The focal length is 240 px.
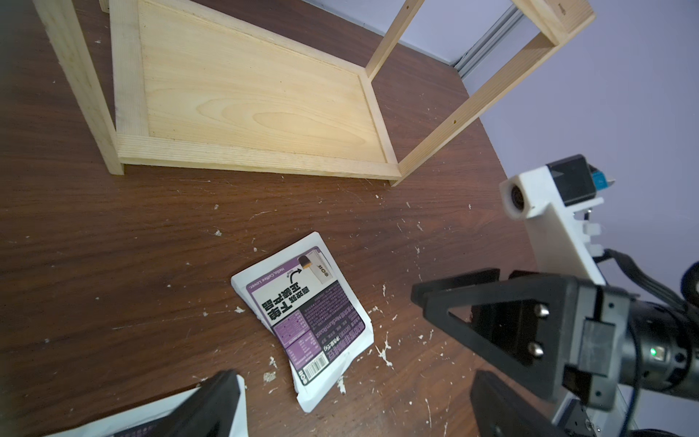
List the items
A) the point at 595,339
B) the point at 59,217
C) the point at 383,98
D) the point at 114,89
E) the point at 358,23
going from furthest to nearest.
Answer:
the point at 358,23 → the point at 383,98 → the point at 114,89 → the point at 59,217 → the point at 595,339

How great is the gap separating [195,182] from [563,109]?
28.05 inches

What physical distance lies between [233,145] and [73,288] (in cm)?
14.8

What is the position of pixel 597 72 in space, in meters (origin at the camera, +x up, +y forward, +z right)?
(0.302, 0.490, 0.494)

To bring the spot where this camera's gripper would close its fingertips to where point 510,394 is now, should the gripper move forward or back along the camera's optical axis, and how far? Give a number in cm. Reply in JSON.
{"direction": "back", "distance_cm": 1.8}

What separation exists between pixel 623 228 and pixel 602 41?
345mm

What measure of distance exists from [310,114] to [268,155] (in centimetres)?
8.5

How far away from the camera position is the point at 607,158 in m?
0.493

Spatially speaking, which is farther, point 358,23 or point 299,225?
point 358,23

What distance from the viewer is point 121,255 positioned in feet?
0.584

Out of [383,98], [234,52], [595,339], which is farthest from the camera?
[383,98]

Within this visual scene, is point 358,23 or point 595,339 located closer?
point 595,339

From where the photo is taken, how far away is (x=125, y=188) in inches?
7.56

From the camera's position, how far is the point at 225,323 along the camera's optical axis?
198 millimetres

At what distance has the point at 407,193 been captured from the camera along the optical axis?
1.219ft

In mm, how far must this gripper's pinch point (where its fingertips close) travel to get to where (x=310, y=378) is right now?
133

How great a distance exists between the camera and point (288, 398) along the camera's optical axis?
8.04 inches

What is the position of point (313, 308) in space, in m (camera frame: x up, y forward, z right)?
(-0.066, 0.228, -0.034)

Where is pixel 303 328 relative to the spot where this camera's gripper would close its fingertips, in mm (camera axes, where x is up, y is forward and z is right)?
(-28, 121, -41)

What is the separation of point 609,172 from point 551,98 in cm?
18.9

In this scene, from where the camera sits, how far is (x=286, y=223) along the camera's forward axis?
254mm

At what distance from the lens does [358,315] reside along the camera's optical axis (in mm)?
249

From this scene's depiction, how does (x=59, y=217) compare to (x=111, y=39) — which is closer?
(x=59, y=217)

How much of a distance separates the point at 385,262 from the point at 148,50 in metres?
0.302

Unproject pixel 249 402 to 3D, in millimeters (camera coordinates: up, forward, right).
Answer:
(-122, 189, -78)

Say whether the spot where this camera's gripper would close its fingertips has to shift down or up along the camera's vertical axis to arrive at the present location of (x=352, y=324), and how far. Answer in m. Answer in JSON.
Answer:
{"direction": "down", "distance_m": 0.034}

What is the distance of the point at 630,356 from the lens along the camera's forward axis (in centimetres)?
12.9
